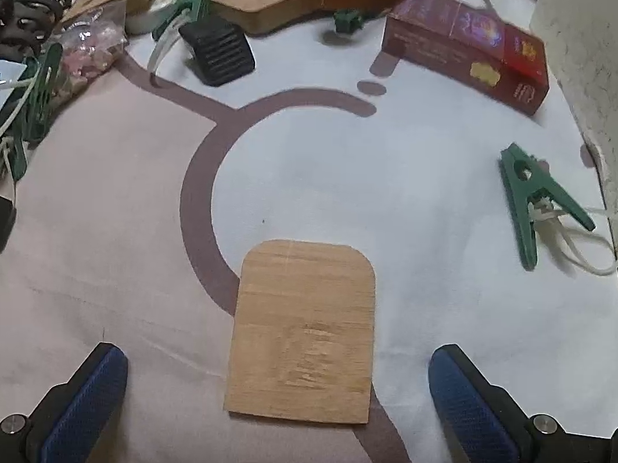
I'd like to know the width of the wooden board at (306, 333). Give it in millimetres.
39 millimetres
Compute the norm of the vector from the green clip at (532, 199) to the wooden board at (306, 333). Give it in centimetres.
9.7 centimetres
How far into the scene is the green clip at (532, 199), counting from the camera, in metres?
0.109 metres
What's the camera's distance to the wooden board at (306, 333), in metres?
0.094 metres
